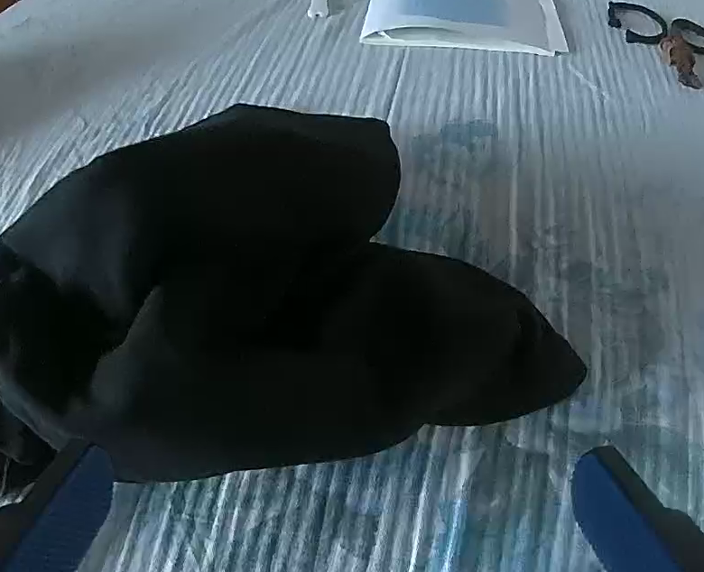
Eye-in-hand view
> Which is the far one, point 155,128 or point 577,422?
Point 155,128.
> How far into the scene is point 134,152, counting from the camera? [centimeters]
~19.7 cm.
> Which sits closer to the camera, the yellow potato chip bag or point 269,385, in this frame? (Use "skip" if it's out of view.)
skip
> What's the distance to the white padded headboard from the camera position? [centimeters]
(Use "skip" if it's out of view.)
skip
